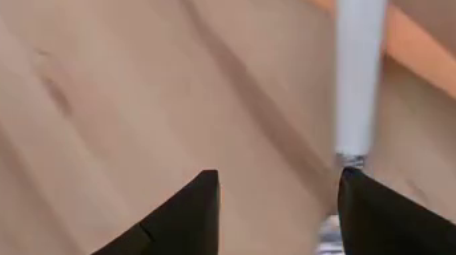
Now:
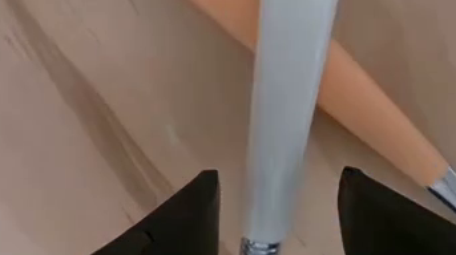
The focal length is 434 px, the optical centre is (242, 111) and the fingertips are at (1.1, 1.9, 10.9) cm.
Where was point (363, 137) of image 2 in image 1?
[429, 78]
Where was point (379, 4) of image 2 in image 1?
out of view
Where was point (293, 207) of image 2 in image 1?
[371, 127]
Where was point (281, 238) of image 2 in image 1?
[366, 151]
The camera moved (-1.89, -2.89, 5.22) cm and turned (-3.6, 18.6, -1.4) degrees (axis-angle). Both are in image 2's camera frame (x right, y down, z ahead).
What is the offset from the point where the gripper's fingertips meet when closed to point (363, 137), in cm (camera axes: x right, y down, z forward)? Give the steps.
Match in image 1: (429, 78)
Lens distortion: small
With the camera's turn undone = (429, 78) rotated by (3.6, -18.6, 1.4) degrees = (279, 57)
Disparity in x = 279 - 363 = -84 px
Pixels from centre = 279 - 242 = 37 px
Depth = (focal length × move right - pixels from centre × move ahead) / disparity = (434 × (-1.89) - 37 × 5.22) / (-84) = (-820.26 - 193.14) / (-84) = -1013.4 / (-84) = 12.1 cm
Right of the camera = (x - centre x) × depth / focal length = (363 - 242) × 12.1 / 434 = 3.4 cm
Down from the camera = (y - centre y) × depth / focal length = (137 - 111) × 12.1 / 434 = 0.7 cm
Offset = (right, down, depth) - fingertips = (3.4, 0.7, 12.1) - (1.1, 1.9, 10.9) = (2.3, -1.2, 1.2) cm
If I closed now, would that point be between the fingertips? maybe
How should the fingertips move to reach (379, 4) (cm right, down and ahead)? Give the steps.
Match in image 1: out of view, so can't triangulate
Depth ≈ 11.5 cm
Right of the camera = (x - centre x) × depth / focal length = (379 - 242) × 11.5 / 434 = 3.6 cm
Down from the camera = (y - centre y) × depth / focal length = (4 - 111) × 11.5 / 434 = -2.8 cm
Offset = (right, down, depth) - fingertips = (3.6, -2.8, 11.5) - (1.1, 1.9, 10.9) = (2.5, -4.7, 0.6) cm
If I closed now, would that point be between the fingertips? no
